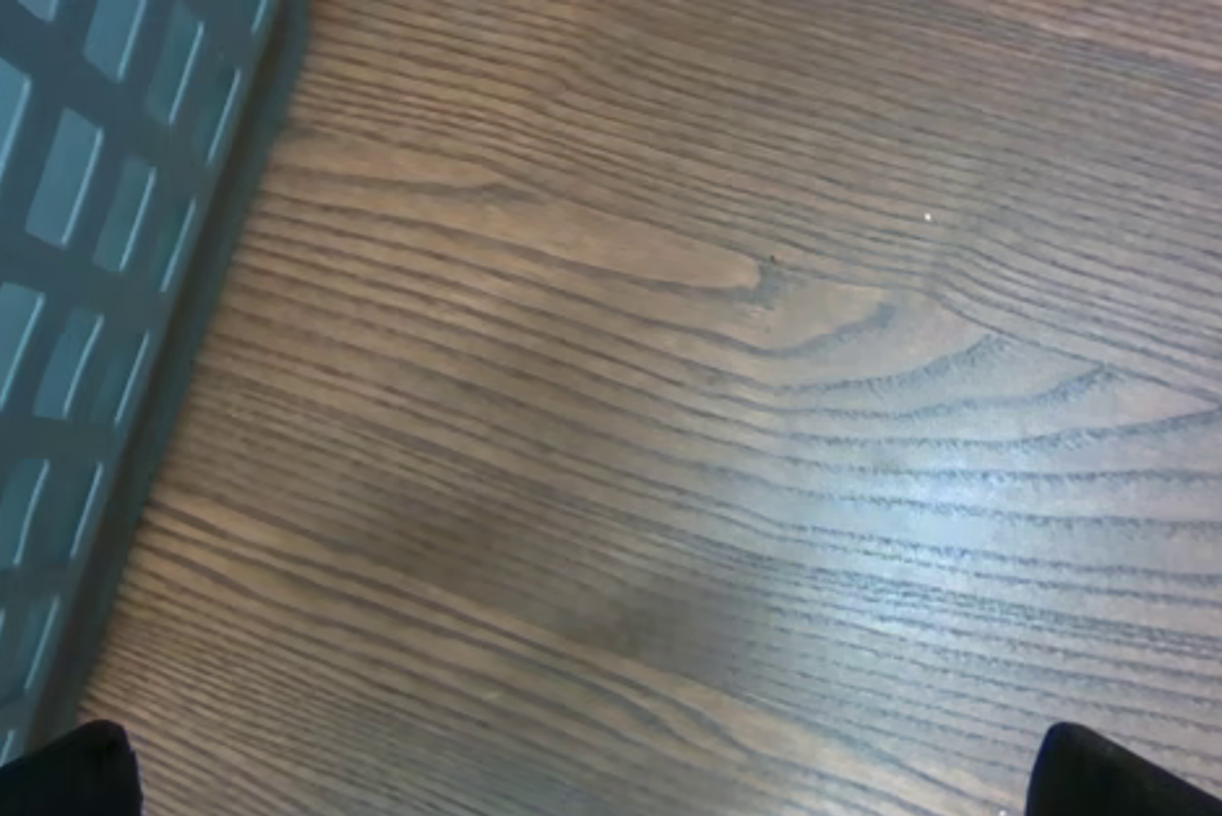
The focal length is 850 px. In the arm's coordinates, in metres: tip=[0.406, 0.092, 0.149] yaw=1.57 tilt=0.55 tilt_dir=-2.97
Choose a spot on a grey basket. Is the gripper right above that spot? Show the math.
Grey basket: pixel (1, 152)
Spot straight below the gripper: (623, 629)
Error right in the image ≈ -0.107 m
Error up in the image ≈ 0.095 m
Image right, in the arm's axes = (cos(yaw), sin(yaw)) = (cos(1.57), sin(1.57)) = (0.001, 1.000)
Image up, in the arm's axes = (-sin(yaw), cos(yaw)) = (-1.000, 0.001)
Move = error right * image right + error up * image up = -0.107 * (0.001, 1.000) + 0.095 * (-1.000, 0.001) = (-0.095, -0.107) m
Target = tip + move = (0.406, 0.092) + (-0.095, -0.107) = (0.311, -0.015) m
Distance to move = sqrt((-0.095)^2 + (-0.107)^2) = 0.143 m
Lined up (within 0.02 m)? 0.143 >= 0.02, so no
